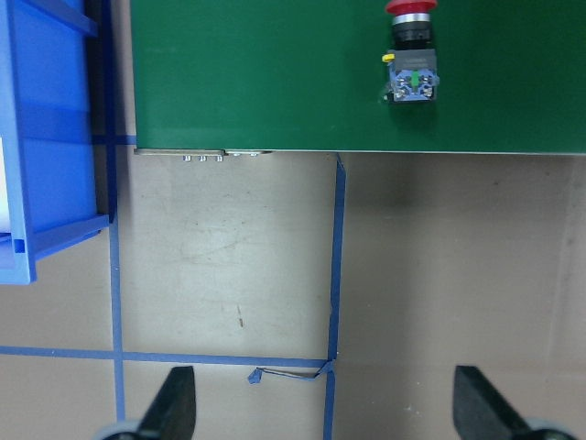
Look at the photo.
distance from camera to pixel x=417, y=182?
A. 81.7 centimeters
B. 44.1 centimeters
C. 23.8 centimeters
B
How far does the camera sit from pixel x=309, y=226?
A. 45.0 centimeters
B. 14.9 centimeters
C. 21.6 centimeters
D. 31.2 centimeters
A
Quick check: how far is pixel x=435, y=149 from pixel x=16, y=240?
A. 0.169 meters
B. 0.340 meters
B
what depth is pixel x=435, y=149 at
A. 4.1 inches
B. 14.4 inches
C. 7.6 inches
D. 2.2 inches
B
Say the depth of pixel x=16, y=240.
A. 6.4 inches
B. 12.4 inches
B
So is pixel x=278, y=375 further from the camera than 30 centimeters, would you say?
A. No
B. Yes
B
